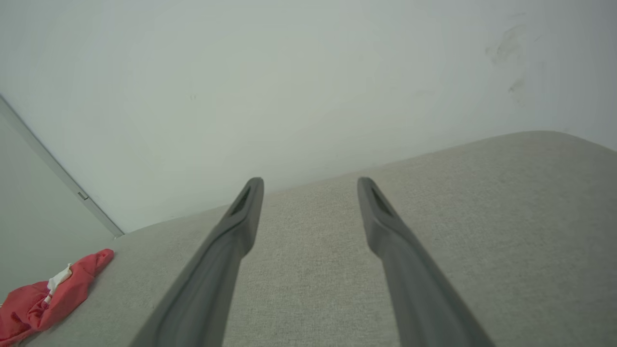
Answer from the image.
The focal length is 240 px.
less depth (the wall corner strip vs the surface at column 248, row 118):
The surface at column 248, row 118.
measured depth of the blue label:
Blue label not visible.
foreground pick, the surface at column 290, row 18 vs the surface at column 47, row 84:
The surface at column 290, row 18.
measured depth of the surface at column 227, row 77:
597 millimetres.
